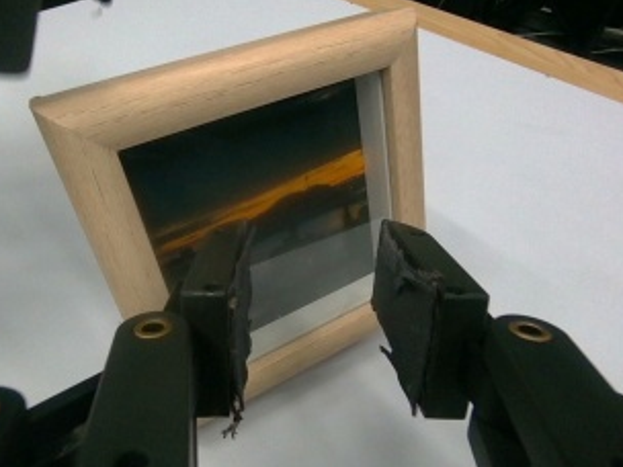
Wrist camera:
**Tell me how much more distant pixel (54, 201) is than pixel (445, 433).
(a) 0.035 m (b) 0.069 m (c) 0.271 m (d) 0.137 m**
(b) 0.069 m

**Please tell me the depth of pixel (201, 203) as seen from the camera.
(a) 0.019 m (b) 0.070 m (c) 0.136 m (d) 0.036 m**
(c) 0.136 m

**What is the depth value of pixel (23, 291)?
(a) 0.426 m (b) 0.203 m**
(b) 0.203 m

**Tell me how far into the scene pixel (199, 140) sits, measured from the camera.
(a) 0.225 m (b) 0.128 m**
(b) 0.128 m

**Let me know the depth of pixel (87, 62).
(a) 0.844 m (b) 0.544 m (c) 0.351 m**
(c) 0.351 m

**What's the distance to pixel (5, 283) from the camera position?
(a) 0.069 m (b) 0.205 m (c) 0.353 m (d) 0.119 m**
(b) 0.205 m

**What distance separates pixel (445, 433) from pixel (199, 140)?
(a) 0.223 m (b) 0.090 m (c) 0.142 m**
(c) 0.142 m

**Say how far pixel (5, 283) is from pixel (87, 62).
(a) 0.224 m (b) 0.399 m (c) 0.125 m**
(a) 0.224 m

